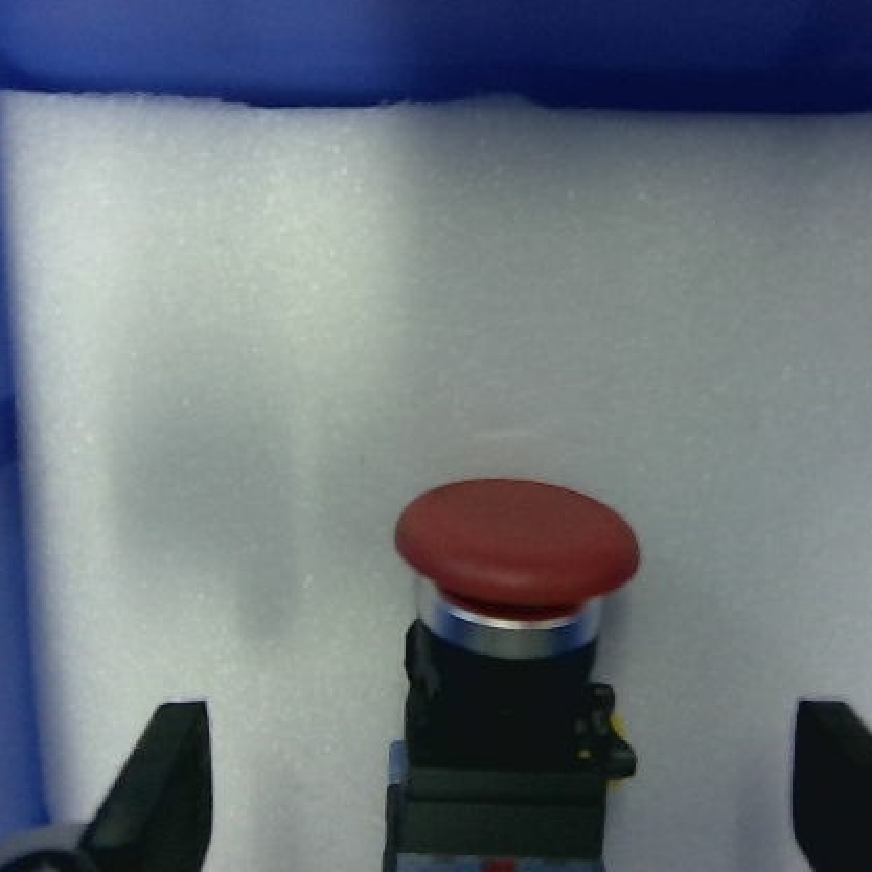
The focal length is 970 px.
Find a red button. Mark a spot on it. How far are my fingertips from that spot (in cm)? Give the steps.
Where the fingertips would meet: at (511, 721), depth: about 16.0 cm
Red button: at (502, 542), depth: about 14.6 cm
Forward = object depth - fingertip depth = 14.6 - 16.0 = -1.4 cm
Right of the fingertips: about -0.2 cm
Down from the fingertips: about -3.2 cm
Total distance = sqrt(forward^2 + right^2 + down^2) = sqrt((-1.4)^2 + (-0.2)^2 + (-3.2)^2) = 3.5 cm
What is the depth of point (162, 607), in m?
0.178
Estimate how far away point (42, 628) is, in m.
0.178
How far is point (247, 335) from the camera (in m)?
0.169
